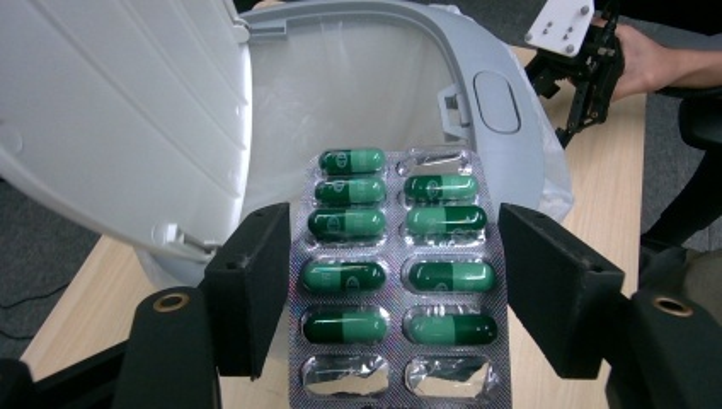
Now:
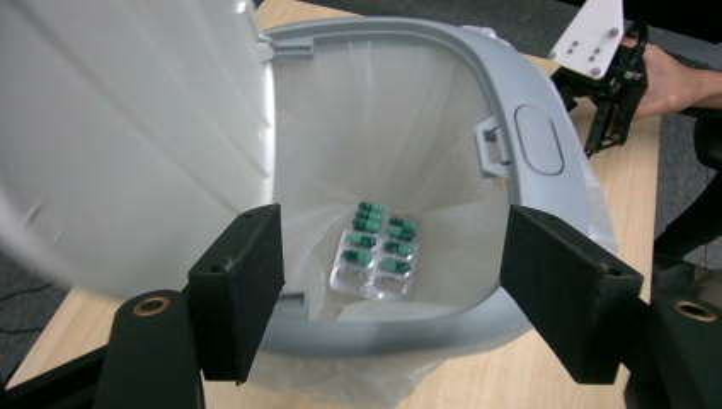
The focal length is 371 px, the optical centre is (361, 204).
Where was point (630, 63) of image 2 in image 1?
[603, 40]
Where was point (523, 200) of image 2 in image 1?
[480, 156]
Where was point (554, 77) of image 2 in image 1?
[534, 62]
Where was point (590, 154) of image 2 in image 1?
[571, 132]
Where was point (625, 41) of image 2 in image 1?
[599, 22]
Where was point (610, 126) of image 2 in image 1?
[590, 106]
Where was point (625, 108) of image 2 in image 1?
[603, 85]
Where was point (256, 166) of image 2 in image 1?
[234, 139]
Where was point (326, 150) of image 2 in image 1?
[306, 131]
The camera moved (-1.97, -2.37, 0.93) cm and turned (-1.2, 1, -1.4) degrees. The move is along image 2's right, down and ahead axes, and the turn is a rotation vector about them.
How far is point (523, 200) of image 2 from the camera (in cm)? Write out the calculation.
In image 1: (480, 156)
Lens distortion: small
Without the rotation = (480, 156) rotated by (1.2, -1, 1.4) degrees = (474, 151)
Disparity in x = 474 − 523 = -49 px
Pixels from centre = 474 − 361 = 113 px
Depth = (focal length × move right − pixels from centre × move ahead) ÷ disparity = (371 × (-1.97) − 113 × 0.93) ÷ (-49) = (-730.87 − 105.09) ÷ (-49) = -835.96 ÷ (-49) = 17.1 cm
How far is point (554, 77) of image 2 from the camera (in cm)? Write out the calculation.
In image 1: (534, 62)
Lens distortion: small
Without the rotation = (534, 62) rotated by (1.2, -1, 1.4) degrees = (531, 58)
Disparity in x = 531 − 554 = -23 px
Pixels from centre = 531 − 361 = 170 px
Depth = (focal length × move right − pixels from centre × move ahead) ÷ disparity = (371 × (-1.97) − 170 × 0.93) ÷ (-23) = (-730.87 − 158.1) ÷ (-23) = -888.97 ÷ (-23) = 38.7 cm
